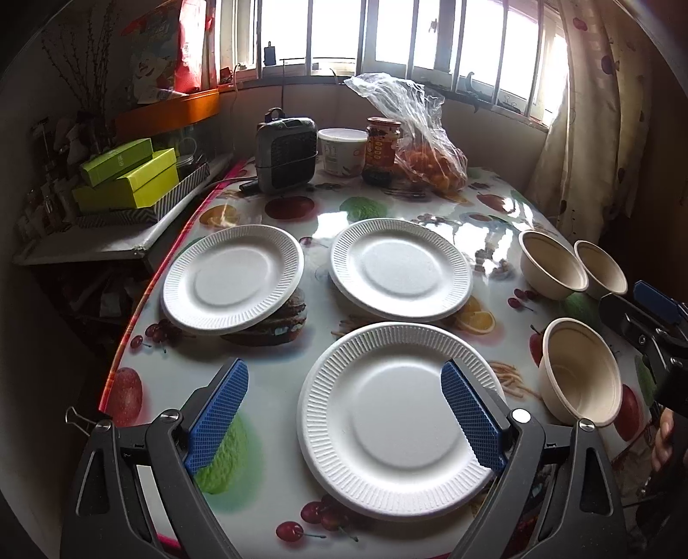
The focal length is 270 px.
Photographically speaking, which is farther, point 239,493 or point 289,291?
point 289,291

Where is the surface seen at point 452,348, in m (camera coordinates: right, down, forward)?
(0.104, 0.056, 0.229)

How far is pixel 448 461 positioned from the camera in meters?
0.16

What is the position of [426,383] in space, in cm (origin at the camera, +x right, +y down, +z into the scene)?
(7.4, 8.3, 21.3)

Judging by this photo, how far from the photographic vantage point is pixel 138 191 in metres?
0.37

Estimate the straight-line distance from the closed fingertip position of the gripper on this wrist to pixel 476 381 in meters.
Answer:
0.07

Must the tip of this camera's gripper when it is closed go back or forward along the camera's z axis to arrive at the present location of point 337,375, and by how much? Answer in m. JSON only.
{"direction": "forward", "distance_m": 0.081}

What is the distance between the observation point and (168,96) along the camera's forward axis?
0.39 m

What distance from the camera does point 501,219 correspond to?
44.8 centimetres

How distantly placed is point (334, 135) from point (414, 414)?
50.3cm

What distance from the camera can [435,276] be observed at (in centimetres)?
30.9

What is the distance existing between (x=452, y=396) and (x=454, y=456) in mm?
118

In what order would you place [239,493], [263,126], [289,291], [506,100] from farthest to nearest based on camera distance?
1. [506,100]
2. [263,126]
3. [289,291]
4. [239,493]

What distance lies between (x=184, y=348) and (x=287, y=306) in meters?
0.12

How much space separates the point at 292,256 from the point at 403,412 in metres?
0.20

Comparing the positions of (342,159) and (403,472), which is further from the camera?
(342,159)

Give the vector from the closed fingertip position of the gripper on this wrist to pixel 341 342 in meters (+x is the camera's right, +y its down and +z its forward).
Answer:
(0.000, 0.012, 0.098)

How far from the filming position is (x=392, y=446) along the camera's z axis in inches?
6.86

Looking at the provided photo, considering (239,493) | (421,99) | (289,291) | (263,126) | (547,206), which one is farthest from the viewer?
(547,206)

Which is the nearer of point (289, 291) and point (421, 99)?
point (289, 291)

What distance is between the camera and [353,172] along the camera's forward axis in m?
0.52

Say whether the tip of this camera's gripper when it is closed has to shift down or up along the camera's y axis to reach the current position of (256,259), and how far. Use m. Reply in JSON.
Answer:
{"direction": "up", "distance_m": 0.070}

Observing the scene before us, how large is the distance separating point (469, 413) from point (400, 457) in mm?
121

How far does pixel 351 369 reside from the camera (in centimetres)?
21.8

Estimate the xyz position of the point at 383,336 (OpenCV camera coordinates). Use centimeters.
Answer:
(3.8, 4.4, 23.8)

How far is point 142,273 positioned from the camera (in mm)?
574

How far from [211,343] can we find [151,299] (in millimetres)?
118
